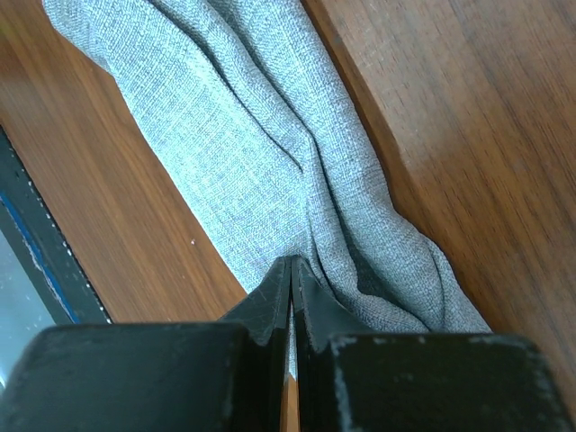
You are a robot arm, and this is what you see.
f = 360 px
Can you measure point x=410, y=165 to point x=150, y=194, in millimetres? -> I get 149 millimetres.
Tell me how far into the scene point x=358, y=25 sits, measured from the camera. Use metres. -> Somewhere near 0.111 metres.
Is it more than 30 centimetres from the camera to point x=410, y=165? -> Nope
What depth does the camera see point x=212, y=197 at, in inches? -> Close to 6.2 inches.
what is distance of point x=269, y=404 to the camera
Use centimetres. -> Depth: 6.2 centimetres.
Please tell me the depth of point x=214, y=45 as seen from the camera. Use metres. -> The depth is 0.130 metres.
